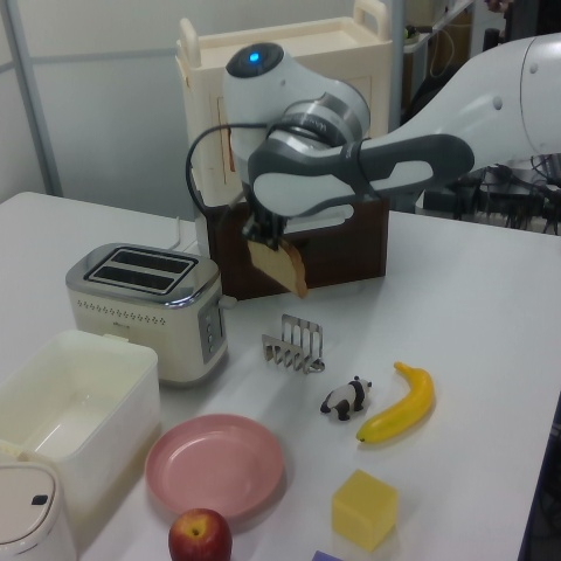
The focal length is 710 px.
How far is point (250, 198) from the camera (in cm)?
100.2
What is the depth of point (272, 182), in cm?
79.1
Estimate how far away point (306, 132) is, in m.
0.796
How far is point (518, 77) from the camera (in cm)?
64.4
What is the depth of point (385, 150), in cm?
71.2
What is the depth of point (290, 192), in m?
0.788
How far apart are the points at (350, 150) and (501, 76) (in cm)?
16.0
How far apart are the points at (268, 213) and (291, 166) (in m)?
0.262
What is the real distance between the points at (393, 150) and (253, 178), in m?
0.173
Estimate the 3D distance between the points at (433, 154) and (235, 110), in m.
0.266
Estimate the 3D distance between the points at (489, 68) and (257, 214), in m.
0.418
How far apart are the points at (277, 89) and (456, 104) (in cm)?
22.4
